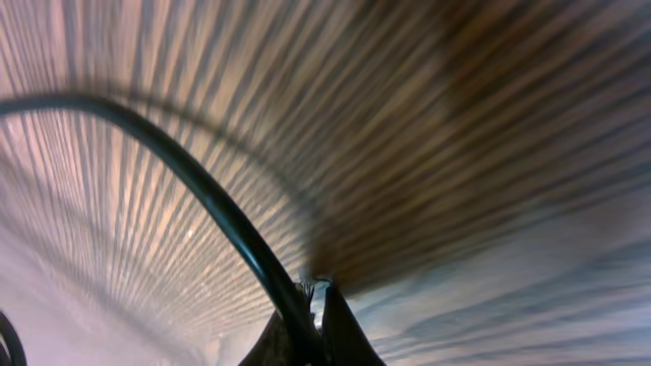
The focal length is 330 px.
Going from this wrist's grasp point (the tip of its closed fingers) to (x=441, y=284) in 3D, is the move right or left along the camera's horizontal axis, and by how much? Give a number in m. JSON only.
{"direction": "right", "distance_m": 0.027}

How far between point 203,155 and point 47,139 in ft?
0.237

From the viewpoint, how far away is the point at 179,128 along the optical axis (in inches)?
3.02

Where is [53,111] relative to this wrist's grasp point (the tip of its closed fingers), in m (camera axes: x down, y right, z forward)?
(-0.056, -0.079, 0.001)

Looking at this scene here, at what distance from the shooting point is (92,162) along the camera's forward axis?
0.350 ft

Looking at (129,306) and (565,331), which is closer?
(565,331)

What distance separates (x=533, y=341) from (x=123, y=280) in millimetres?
202

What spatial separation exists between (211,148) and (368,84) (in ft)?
0.141

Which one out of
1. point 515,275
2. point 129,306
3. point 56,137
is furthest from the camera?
point 129,306

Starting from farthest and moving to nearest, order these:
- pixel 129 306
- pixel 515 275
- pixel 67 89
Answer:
1. pixel 129 306
2. pixel 67 89
3. pixel 515 275

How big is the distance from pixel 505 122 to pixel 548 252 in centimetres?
2.7

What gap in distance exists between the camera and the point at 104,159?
0.102m

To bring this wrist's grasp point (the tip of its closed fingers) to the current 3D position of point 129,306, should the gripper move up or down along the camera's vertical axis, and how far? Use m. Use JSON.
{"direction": "down", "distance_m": 0.053}

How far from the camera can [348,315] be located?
7.4 cm

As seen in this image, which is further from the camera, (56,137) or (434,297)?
(56,137)

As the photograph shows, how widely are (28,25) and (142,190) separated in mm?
49

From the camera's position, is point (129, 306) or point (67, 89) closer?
point (67, 89)

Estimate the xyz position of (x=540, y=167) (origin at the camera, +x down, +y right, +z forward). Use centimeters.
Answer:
(-0.2, 3.1, 4.7)

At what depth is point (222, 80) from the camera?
62 millimetres

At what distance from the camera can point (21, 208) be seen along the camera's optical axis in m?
0.184

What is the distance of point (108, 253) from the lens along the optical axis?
167mm

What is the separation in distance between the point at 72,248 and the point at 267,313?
143 mm

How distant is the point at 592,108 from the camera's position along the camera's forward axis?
4.0 centimetres

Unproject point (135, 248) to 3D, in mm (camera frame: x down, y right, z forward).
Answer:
(30, -82, 145)

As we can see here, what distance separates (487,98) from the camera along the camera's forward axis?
0.044m

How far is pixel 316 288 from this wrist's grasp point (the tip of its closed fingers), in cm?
0.4

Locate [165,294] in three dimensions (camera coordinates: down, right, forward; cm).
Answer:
(6.0, -8.3, 17.3)
